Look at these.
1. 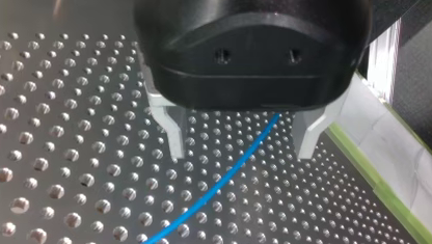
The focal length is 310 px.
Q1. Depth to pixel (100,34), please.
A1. The depth is 30.3 centimetres.

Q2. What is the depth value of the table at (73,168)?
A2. Its depth is about 20.2 centimetres.

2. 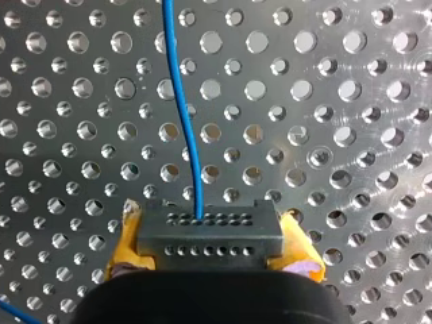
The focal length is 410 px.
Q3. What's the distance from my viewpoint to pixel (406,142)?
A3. 18.3 centimetres, roughly.

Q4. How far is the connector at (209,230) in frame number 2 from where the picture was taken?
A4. 12.8 centimetres.

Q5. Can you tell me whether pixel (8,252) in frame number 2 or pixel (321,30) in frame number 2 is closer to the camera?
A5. That's pixel (321,30) in frame number 2.

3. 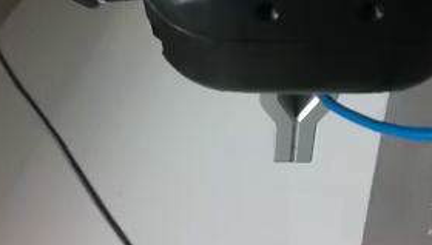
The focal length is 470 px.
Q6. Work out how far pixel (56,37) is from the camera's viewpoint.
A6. Roughly 215.7 centimetres.

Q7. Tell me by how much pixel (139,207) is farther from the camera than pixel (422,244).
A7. Just about 105.2 centimetres.

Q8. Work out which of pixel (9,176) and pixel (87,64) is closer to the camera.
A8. That would be pixel (9,176).

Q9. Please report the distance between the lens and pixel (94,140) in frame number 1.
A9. Roughly 22.4 centimetres.

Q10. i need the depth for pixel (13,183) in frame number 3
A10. Approximately 161.8 centimetres.

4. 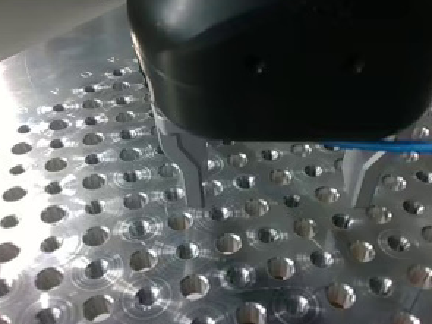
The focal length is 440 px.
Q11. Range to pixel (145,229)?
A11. Estimated at 15.8 centimetres.

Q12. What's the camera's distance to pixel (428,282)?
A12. Maybe 13.7 centimetres.

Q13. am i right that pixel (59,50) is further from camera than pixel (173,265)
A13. Yes.

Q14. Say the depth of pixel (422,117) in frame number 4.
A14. The depth is 20.6 centimetres.

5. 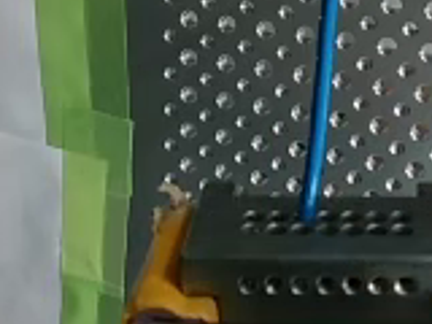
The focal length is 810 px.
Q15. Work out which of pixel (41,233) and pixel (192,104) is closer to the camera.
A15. The closer one is pixel (192,104).

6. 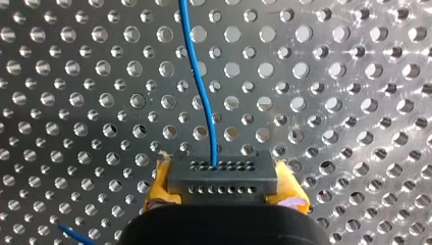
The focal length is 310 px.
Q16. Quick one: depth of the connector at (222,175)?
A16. I'd say 12.7 centimetres.

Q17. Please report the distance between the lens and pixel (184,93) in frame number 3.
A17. Roughly 161.1 centimetres.

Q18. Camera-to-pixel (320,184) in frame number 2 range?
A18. Estimated at 19.2 centimetres.

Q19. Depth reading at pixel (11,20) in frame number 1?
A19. 25.2 centimetres from the camera.

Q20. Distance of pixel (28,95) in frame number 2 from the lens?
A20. Approximately 19.3 centimetres.

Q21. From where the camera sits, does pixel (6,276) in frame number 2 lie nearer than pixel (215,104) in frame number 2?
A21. No.

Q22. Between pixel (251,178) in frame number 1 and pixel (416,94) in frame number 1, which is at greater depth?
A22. My answer is pixel (416,94) in frame number 1.

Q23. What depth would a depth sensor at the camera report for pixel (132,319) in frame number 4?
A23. 13.1 centimetres.

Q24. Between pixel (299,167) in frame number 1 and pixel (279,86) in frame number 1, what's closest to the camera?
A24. Pixel (279,86) in frame number 1 sits closer.

